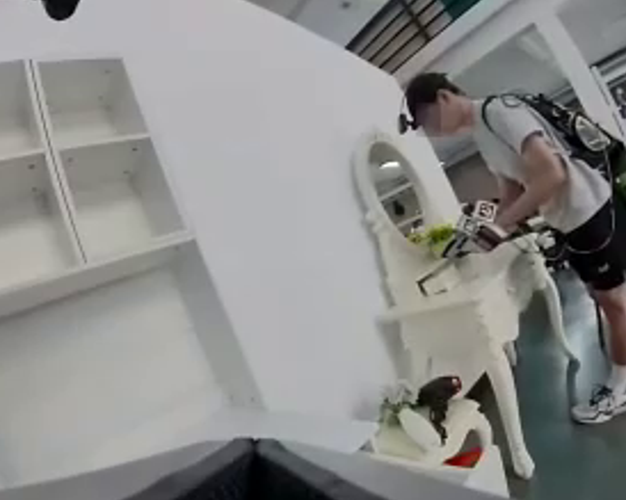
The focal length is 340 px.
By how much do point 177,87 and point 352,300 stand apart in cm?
111.4

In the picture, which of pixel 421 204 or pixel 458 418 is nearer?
pixel 458 418

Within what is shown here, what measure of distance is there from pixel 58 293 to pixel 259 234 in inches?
27.70

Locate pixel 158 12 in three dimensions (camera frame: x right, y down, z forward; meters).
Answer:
(-0.659, -1.095, 1.312)

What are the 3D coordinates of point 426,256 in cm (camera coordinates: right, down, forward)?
(56.5, 3.0, 171.7)

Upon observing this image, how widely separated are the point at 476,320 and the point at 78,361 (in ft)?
4.228

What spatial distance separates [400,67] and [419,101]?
3.383m

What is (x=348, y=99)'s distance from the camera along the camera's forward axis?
6.242ft

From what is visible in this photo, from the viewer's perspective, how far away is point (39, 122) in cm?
68.8

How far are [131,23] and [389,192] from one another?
3.625 meters

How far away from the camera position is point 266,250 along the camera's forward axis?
4.086 feet

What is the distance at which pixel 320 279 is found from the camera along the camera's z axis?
136.5cm

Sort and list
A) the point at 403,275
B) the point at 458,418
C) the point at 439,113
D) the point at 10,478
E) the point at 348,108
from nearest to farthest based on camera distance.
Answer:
the point at 10,478
the point at 458,418
the point at 439,113
the point at 403,275
the point at 348,108

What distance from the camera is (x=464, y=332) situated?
3.996ft

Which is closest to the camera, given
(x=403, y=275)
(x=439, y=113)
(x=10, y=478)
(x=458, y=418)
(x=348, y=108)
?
(x=10, y=478)

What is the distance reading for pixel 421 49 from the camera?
3.842m

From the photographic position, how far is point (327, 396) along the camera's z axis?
1.217 meters

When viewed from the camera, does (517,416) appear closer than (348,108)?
Yes

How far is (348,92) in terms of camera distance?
6.323 feet

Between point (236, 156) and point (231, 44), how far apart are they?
0.660 m

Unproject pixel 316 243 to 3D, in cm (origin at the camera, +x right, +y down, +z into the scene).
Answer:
(1.5, -2.9, 140.9)

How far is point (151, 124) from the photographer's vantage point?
88.9 centimetres

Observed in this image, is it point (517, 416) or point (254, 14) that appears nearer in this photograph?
point (517, 416)
